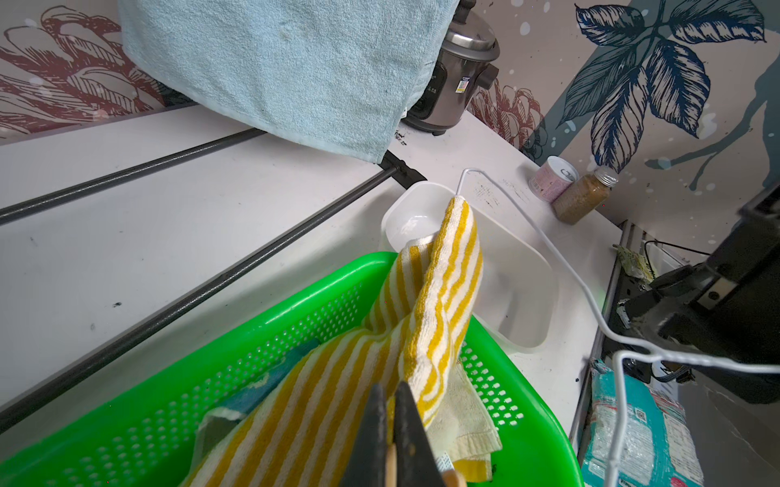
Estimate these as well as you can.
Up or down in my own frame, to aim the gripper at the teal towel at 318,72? To aim directly at the teal towel at 318,72, the end effector must shift, in its own frame, up.
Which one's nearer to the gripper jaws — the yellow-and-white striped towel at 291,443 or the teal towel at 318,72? When the yellow-and-white striped towel at 291,443 and the teal towel at 318,72 are compared by distance to the fingertips, the closer is the yellow-and-white striped towel.
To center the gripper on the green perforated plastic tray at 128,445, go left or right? To grasp the green perforated plastic tray at 128,445, the jaws have to slide left.
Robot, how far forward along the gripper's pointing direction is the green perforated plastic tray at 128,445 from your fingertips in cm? Measured along the approach axis, the fingertips are short of the green perforated plastic tray at 128,445 by 3.8 cm.
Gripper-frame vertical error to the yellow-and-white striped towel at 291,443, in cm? The up/down offset of the yellow-and-white striped towel at 291,443 from the tool axis, in the end effector's frame, is 9.4 cm down.
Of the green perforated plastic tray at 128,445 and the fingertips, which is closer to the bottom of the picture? The green perforated plastic tray at 128,445 is nearer the bottom of the picture than the fingertips.
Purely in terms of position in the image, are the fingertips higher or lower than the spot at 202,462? In the image, the fingertips appear higher than the spot at 202,462.
